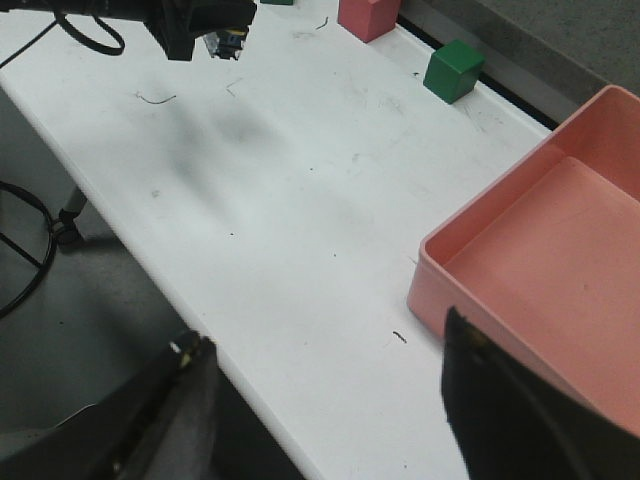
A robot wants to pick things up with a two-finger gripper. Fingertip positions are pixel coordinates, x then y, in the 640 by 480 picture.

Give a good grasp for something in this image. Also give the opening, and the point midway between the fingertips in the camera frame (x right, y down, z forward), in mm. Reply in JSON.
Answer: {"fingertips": [[422, 61], [476, 95]], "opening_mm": 84, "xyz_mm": [166, -189, 622]}

